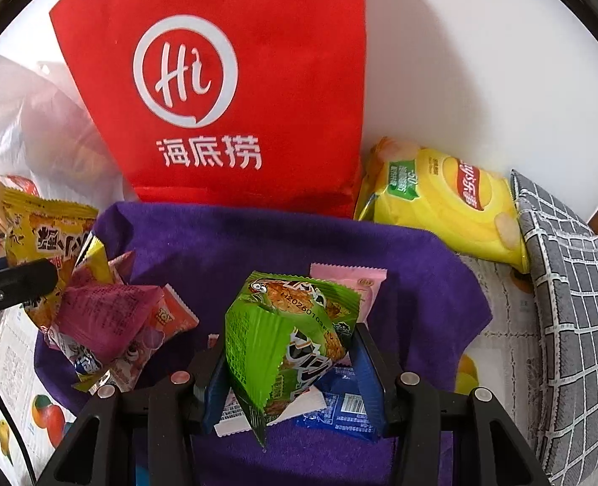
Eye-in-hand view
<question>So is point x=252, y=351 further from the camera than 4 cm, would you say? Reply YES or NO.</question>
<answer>YES</answer>
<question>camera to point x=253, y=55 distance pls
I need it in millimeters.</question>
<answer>112 mm</answer>
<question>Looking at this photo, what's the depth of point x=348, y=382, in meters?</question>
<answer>0.136 m</answer>
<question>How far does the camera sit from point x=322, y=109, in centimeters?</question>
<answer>13.3 cm</answer>
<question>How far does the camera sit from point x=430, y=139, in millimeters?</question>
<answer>239 mm</answer>
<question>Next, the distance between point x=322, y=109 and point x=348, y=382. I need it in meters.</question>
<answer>0.159 m</answer>
